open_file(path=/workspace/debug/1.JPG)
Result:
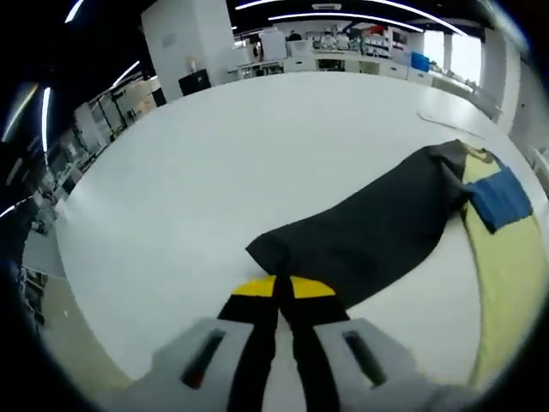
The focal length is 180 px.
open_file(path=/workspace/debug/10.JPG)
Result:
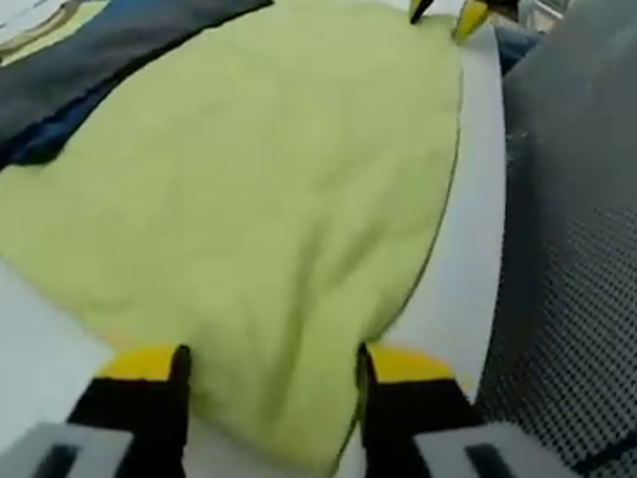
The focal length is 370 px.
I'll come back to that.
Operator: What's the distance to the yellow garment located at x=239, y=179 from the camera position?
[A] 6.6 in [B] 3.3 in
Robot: A
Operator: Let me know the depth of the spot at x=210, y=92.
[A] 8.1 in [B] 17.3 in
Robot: A
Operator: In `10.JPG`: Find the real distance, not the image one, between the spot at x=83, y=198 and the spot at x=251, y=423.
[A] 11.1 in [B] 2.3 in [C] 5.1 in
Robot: C
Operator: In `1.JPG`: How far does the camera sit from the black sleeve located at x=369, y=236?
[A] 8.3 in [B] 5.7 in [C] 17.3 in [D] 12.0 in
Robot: B
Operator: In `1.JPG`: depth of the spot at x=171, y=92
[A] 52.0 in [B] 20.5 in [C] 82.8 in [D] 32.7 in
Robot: C
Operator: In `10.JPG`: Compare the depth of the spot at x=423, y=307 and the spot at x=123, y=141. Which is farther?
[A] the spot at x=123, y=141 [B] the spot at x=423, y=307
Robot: A
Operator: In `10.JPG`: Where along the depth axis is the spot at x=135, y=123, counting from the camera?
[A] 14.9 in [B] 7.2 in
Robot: B
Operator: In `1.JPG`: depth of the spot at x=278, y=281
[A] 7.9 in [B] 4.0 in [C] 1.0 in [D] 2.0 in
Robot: B
